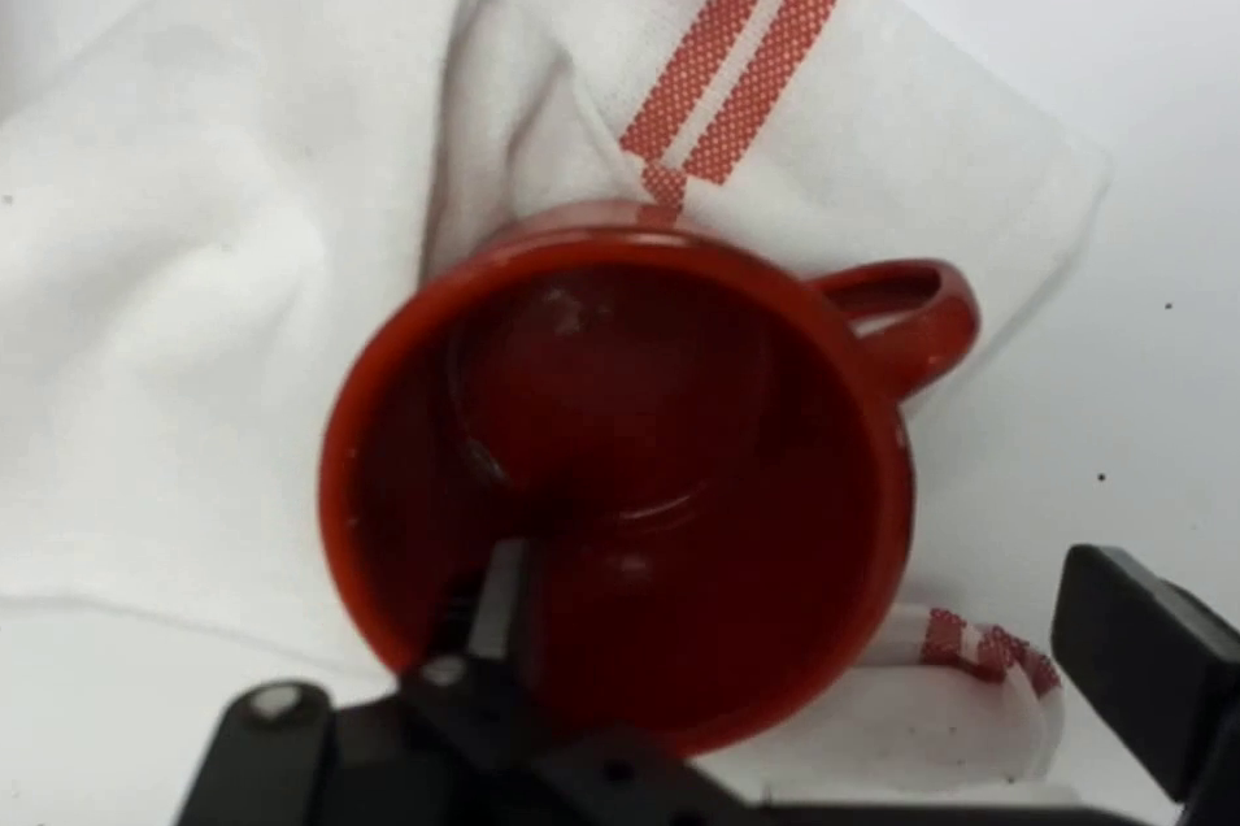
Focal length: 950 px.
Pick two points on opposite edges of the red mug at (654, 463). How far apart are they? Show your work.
Physical size ≈ 9.1 cm
Opposite edges: (351, 370), (909, 542)
Apparent size = sqrt((909 - 351)^2 + (542 - 370)^2) = 584 px
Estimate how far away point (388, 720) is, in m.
0.11
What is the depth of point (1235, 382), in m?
0.22
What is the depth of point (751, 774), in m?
0.23
